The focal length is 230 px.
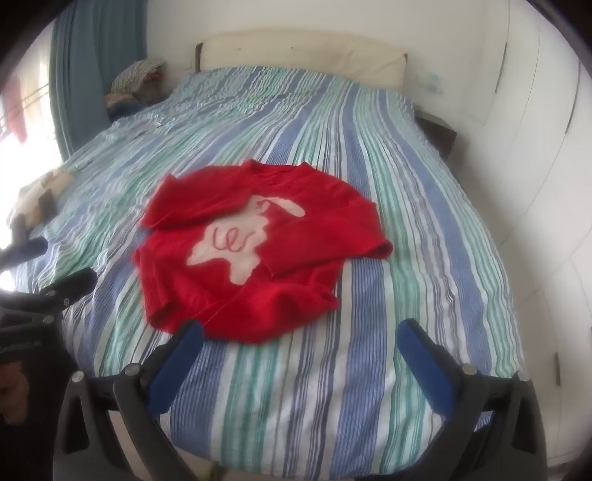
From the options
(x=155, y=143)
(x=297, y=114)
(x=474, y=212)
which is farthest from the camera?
(x=297, y=114)

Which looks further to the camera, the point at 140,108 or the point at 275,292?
the point at 140,108

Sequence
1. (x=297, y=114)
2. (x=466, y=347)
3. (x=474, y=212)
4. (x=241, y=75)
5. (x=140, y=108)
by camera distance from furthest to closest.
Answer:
(x=140, y=108) > (x=241, y=75) > (x=297, y=114) > (x=474, y=212) > (x=466, y=347)

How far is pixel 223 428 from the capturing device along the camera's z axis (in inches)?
7.49

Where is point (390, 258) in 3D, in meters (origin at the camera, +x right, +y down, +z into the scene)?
(0.156, 0.007, 0.369)

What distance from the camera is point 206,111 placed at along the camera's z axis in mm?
899

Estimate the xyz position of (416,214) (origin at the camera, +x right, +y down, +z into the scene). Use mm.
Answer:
(251, -85, 438)

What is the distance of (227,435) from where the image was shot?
185mm

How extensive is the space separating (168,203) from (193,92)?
1386mm

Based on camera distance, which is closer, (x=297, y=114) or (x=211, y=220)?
(x=211, y=220)

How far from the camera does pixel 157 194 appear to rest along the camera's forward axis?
0.40 meters

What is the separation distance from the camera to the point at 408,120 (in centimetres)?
97.1

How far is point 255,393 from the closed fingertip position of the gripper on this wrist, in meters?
0.16

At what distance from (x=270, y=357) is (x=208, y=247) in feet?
0.66

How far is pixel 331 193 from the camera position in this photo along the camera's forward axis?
451mm

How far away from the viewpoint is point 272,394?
22.5 cm

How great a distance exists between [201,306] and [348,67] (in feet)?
5.57

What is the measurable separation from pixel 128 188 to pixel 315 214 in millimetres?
479

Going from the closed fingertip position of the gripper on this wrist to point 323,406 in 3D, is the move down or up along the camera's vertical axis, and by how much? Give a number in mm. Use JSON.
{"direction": "down", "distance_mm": 139}

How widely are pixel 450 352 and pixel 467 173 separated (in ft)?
5.46

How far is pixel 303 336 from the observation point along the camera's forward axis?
272 millimetres

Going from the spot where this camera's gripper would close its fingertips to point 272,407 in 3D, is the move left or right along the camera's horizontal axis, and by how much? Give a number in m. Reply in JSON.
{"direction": "left", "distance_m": 0.032}

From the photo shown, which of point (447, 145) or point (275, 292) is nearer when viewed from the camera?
point (275, 292)

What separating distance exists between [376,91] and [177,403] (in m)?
1.70

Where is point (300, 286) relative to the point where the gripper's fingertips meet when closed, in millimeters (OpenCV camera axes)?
(1, 9, 186)

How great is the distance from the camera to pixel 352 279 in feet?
1.10

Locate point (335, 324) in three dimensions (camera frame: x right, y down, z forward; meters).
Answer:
(0.047, 0.092, 0.287)
